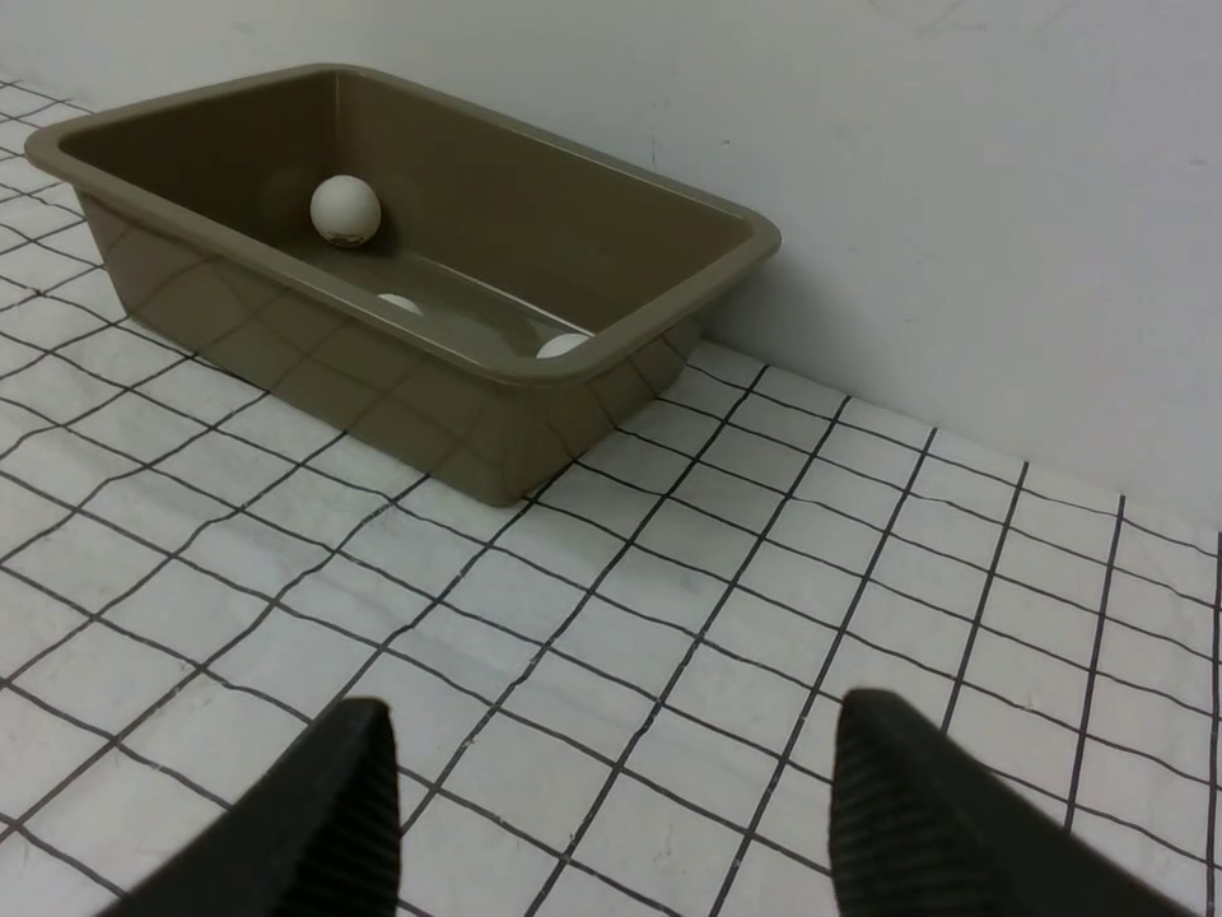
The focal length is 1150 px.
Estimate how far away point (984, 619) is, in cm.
48.5
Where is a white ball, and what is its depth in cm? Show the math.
Position in the image: (344, 208)
Opposite edges: (319, 185), (371, 236)
Apparent span = sqrt((371 - 319)^2 + (236 - 185)^2) = 73 px
Real span ≈ 4.0 cm
Depth = focal length * real span / apparent span = 1150 * 4.0 / 73 = 63.0 cm
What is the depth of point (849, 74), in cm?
55.4
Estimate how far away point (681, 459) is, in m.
0.551
